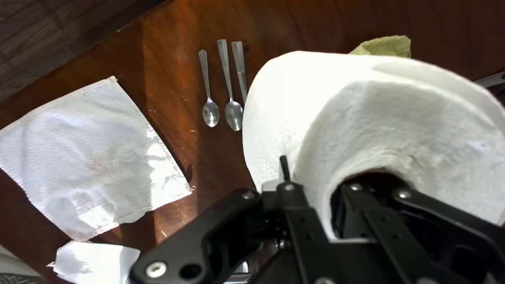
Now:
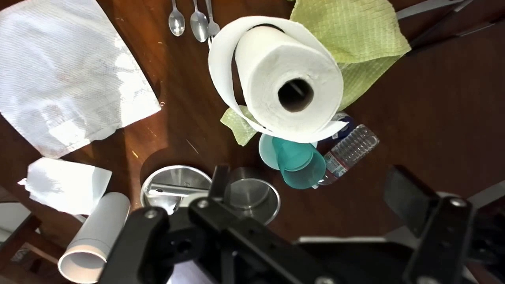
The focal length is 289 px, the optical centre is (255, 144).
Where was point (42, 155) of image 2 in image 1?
[70, 239]
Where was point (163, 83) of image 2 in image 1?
[195, 168]
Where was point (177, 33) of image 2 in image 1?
[211, 124]
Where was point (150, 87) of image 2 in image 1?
[182, 172]
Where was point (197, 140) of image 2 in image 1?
hidden
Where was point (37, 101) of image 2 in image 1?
[67, 190]
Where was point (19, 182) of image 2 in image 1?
[47, 265]
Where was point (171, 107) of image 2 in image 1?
[202, 189]
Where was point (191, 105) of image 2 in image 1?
[223, 187]
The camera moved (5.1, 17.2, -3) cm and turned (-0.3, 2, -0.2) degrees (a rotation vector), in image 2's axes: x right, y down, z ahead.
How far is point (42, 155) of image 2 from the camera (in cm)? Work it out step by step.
Same point in image 1: (70, 239)
Lens distortion: small
With the camera's turn undone = (70, 239) rotated by (0.3, -2, 0.2) degrees = (55, 239)
Parallax in y = 239 − 155 = 84 px
Pixels from centre = 239 − 144 = 95 px
Depth = (focal length × move down − pixels from centre × move ahead) ÷ parallax = (289 × 17.2 − 95 × (-3)) ÷ 84 = (4970.8 − (-285)) ÷ 84 = 5255.8 ÷ 84 = 62.6 cm
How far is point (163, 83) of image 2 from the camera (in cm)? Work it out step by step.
Same point in image 1: (195, 168)
Lens distortion: small
With the camera's turn undone = (195, 168) rotated by (0.3, -2, 0.2) degrees = (184, 166)
Parallax in y = 166 − 83 = 83 px
Pixels from centre = 166 − 144 = 22 px
Depth = (focal length × move down − pixels from centre × move ahead) ÷ parallax = (289 × 17.2 − 22 × (-3)) ÷ 83 = (4970.8 − (-66)) ÷ 83 = 5036.8 ÷ 83 = 60.7 cm
